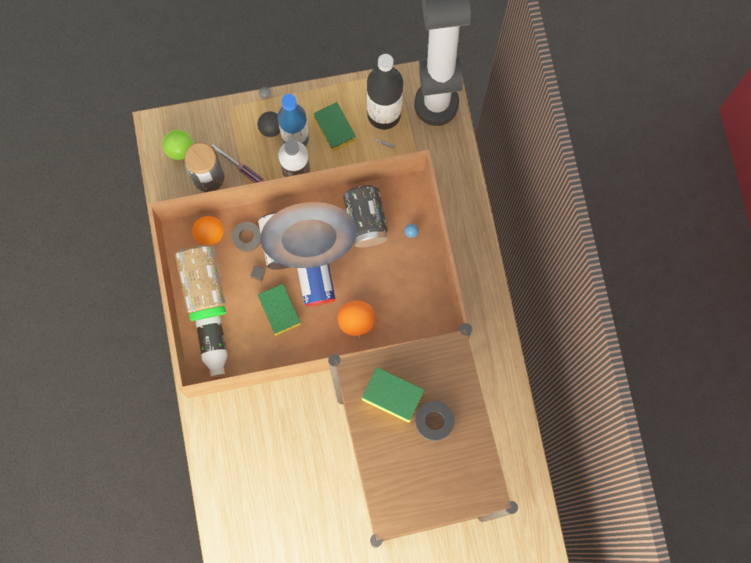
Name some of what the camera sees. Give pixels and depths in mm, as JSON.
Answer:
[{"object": "ball", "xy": [411, 231], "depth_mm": 2672}, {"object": "sponge", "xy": [278, 309], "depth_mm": 2637}]

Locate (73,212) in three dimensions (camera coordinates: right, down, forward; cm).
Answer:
(-85.7, -19.6, 352.7)

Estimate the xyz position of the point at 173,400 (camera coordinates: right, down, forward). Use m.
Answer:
(-0.555, 0.327, 3.413)

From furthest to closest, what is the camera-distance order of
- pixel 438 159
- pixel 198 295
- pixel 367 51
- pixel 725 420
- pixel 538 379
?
pixel 367 51 → pixel 725 420 → pixel 538 379 → pixel 438 159 → pixel 198 295

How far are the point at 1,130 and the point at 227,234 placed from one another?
3.950 feet

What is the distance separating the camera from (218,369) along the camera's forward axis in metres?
2.596

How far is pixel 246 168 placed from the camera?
2715 millimetres

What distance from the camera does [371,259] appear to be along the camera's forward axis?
268.9cm

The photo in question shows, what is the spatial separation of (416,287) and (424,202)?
19.0 centimetres

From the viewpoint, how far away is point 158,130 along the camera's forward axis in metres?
2.753

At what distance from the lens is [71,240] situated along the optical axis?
350.9 cm

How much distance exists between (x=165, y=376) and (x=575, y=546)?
3.936ft

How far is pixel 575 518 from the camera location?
2.958m

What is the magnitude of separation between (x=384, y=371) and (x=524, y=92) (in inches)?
32.43

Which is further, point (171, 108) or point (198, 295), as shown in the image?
point (171, 108)

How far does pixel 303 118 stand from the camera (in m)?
2.605

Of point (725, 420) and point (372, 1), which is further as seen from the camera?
point (372, 1)

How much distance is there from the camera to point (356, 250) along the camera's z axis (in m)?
2.693
